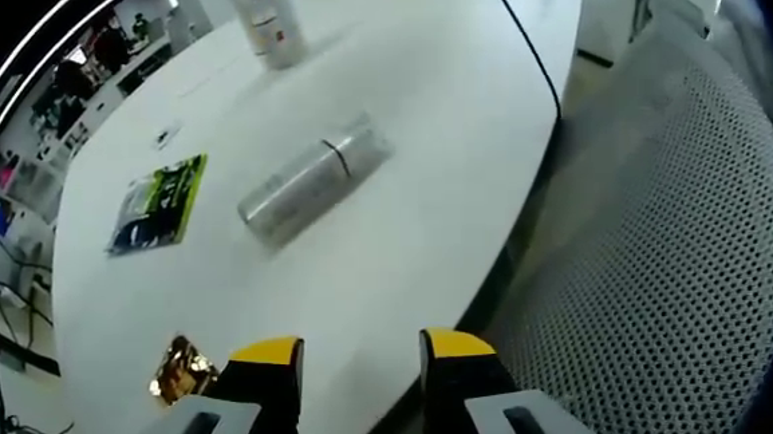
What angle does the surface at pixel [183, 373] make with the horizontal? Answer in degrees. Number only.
0
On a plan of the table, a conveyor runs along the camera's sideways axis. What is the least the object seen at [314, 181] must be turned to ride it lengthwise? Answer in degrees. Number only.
42
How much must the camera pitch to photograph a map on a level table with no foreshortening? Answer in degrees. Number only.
33
